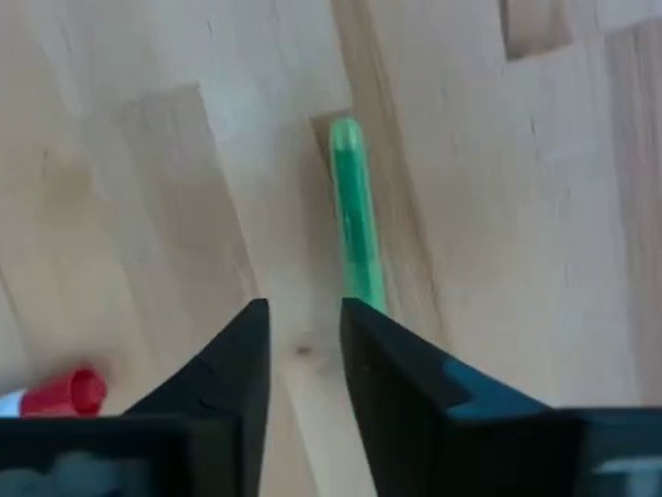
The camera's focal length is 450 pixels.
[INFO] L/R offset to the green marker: right 2 centimetres
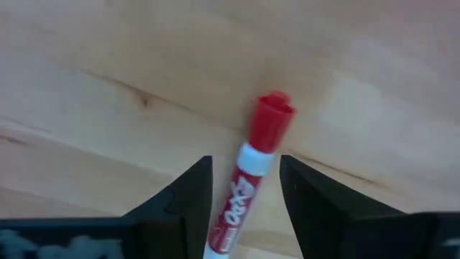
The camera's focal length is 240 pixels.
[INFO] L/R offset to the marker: right 1 centimetre
